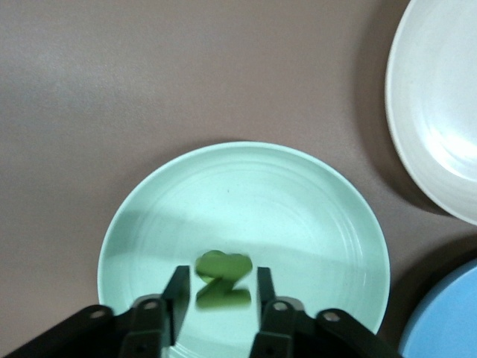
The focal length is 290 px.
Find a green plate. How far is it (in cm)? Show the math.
Pixel: (264, 201)
Edge pixels: (98, 276), (377, 222)
Size in the image = sqrt((377 - 98)**2 + (276 - 222)**2) = 284 px
Real size ~ 18.7 cm
Depth = focal length * real size / size in the image = 290 * 18.7 / 284 = 19.1 cm
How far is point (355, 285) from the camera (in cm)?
21.0
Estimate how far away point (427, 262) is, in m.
0.224
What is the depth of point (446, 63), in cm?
19.6
